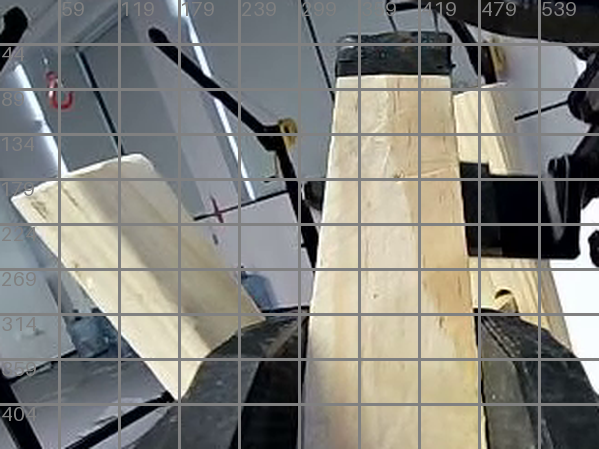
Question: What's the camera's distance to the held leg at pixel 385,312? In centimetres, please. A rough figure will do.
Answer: 9 cm

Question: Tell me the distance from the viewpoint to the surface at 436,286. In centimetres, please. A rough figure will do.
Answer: 9 cm

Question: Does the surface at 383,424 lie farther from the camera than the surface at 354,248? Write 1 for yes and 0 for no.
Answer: 0

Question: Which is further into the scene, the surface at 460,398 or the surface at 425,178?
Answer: the surface at 425,178

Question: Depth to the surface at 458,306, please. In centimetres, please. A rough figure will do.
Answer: 9 cm

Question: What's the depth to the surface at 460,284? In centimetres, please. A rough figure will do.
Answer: 9 cm

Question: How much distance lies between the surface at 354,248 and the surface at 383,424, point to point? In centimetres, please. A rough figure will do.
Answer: 3 cm

